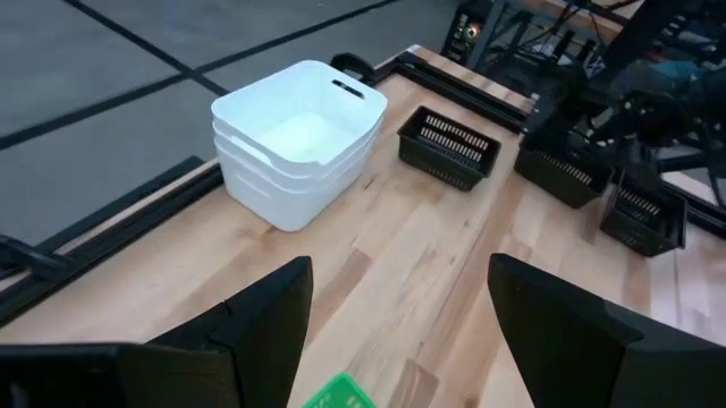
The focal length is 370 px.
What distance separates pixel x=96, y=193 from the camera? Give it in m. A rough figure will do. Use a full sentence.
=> Pixel x=96, y=193 is at a depth of 1.46 metres.
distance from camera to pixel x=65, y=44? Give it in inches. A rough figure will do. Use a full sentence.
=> Relative to the camera, pixel x=65, y=44 sits at a depth of 81 inches.
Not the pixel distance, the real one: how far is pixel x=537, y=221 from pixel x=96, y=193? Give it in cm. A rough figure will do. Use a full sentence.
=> In the real scene, pixel x=537, y=221 and pixel x=96, y=193 are separated by 161 centimetres, point to point.
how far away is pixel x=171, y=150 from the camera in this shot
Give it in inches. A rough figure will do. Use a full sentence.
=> The range from the camera to pixel x=171, y=150 is 67 inches.
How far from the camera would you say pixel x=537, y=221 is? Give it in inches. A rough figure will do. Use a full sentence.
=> From where the picture was taken, pixel x=537, y=221 is about 23 inches away.
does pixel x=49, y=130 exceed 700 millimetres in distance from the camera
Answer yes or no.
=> yes
